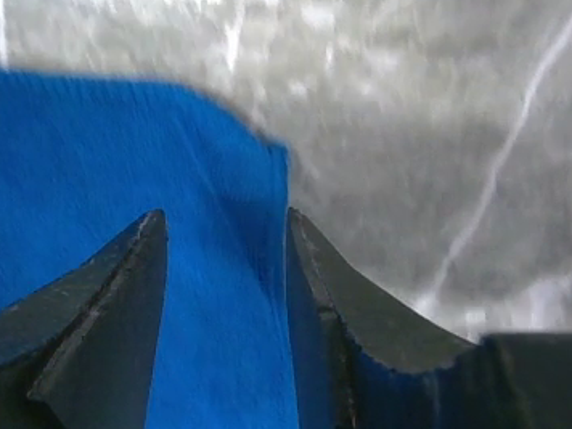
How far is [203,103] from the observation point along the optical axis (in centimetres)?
16.5

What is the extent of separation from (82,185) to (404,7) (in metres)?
0.10

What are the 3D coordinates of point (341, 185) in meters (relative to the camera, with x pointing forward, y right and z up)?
(0.170, 0.015, 0.008)

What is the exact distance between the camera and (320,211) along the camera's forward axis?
0.17m

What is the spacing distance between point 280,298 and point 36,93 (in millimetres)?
89

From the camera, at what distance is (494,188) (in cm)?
16.7

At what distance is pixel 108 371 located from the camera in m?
0.09

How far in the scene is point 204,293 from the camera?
183 mm

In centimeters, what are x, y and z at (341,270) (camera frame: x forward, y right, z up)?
(10.7, 0.9, -0.9)

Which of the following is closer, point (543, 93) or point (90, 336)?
point (90, 336)

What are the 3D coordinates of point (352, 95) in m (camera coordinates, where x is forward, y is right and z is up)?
(0.162, 0.017, 0.031)

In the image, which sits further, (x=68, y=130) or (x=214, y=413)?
(x=214, y=413)

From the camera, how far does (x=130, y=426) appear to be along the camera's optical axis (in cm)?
11.3

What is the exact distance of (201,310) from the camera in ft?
0.60

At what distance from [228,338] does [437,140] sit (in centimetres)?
8.1

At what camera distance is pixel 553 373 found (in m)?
0.03

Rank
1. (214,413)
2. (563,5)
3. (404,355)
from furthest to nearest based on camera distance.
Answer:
1. (214,413)
2. (563,5)
3. (404,355)

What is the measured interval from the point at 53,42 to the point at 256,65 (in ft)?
0.18

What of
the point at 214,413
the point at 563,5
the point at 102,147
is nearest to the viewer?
the point at 563,5

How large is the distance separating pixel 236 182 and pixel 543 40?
3.35 inches

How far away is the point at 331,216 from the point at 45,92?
0.09 m

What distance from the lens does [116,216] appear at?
17.7 cm

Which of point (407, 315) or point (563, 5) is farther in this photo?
point (563, 5)
